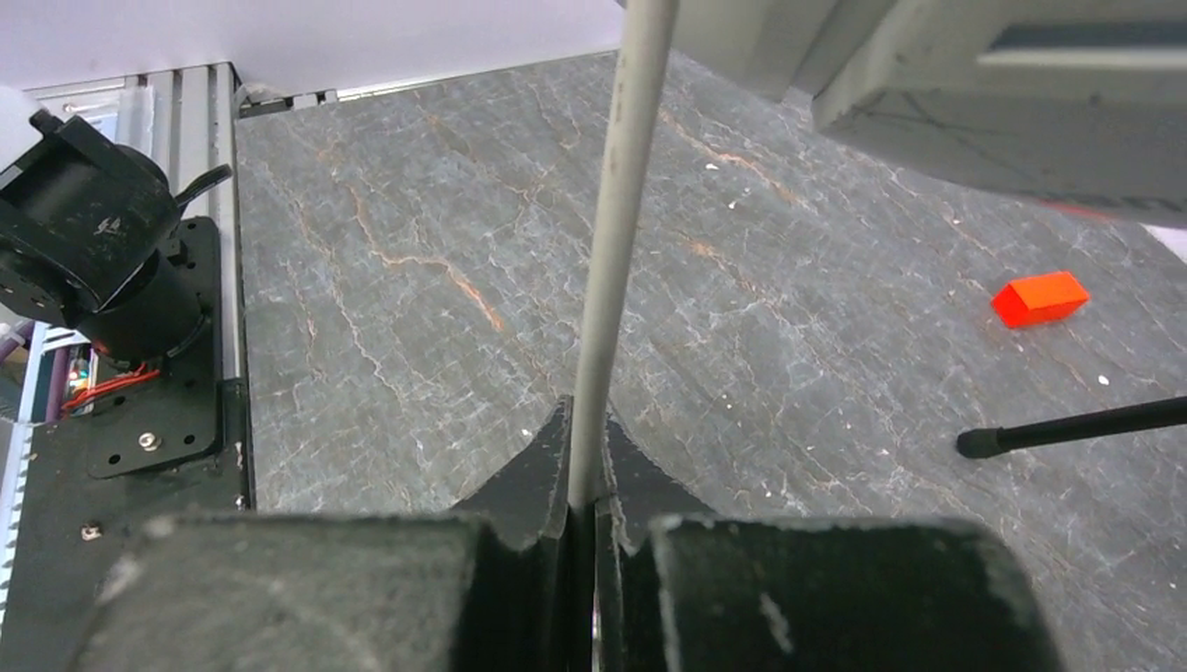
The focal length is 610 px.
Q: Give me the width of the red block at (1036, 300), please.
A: 3.5 centimetres
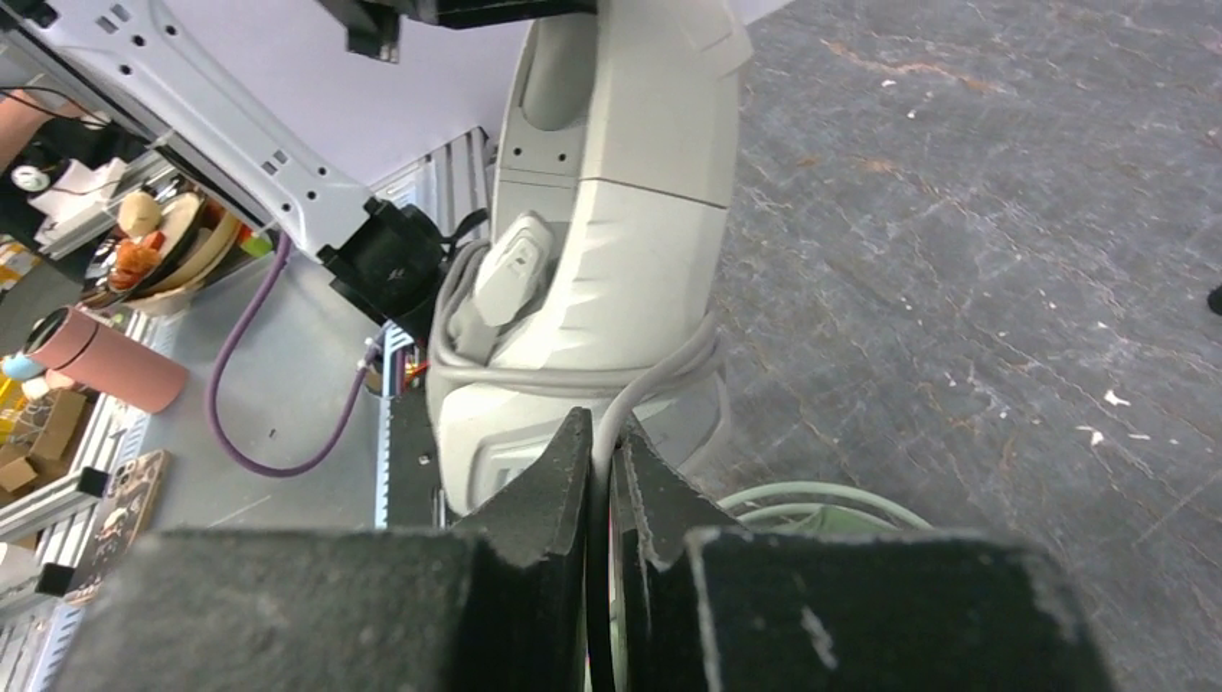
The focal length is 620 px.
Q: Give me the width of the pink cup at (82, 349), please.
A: 6.4 centimetres
